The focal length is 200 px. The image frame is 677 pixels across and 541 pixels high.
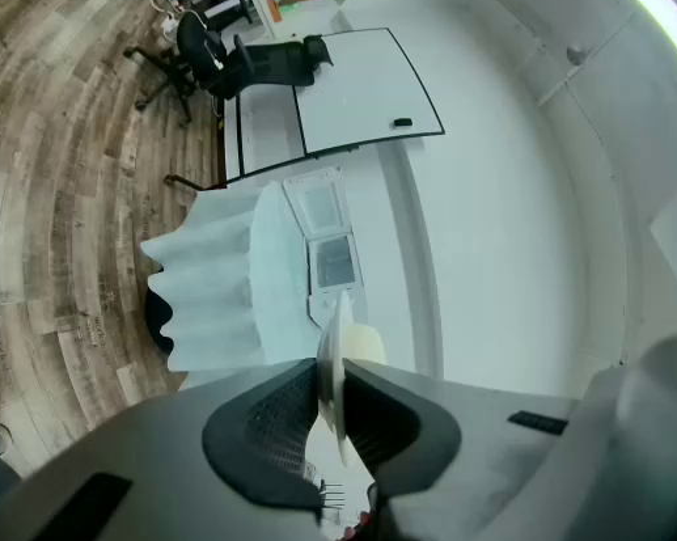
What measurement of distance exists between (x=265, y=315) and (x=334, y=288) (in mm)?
456

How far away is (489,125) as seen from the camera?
1132mm

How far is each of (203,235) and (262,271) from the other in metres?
0.19

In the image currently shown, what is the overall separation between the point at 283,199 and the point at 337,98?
2.962ft

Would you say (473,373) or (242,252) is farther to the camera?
(473,373)

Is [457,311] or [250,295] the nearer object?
[250,295]

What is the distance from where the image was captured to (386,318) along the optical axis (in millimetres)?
1406

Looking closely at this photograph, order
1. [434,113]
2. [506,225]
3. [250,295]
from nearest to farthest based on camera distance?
1. [250,295]
2. [434,113]
3. [506,225]

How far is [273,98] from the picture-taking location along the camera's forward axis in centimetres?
138.0

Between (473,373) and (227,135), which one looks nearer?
(473,373)

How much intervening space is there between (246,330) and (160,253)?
36.6cm

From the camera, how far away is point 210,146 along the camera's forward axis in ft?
4.44

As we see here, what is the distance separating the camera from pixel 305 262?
37.92 inches

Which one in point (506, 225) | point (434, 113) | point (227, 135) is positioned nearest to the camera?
point (434, 113)

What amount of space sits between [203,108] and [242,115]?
380 mm

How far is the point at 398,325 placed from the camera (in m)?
1.40

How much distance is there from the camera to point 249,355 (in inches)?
16.13

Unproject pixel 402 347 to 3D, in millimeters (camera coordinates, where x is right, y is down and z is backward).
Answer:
(483, 580, -1409)

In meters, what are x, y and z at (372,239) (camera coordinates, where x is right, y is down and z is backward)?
(0.242, -0.222, -1.383)

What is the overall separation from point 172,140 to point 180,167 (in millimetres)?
198

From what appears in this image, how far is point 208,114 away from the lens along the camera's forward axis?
131.6cm

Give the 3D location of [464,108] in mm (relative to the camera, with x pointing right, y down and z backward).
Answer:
(1007, -1254, -1138)

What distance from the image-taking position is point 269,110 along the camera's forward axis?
1391mm
